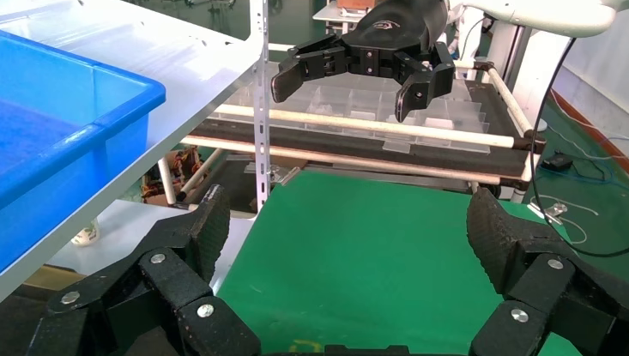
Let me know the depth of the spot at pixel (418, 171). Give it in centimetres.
99.5 centimetres
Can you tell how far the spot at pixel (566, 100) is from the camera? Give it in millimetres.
3247 millimetres
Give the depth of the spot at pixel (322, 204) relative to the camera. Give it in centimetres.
76.2 centimetres
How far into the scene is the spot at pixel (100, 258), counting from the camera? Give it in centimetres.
76.8 centimetres
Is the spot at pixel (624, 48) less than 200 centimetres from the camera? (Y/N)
N
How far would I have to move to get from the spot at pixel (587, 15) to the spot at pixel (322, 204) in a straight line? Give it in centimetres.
52.8 centimetres
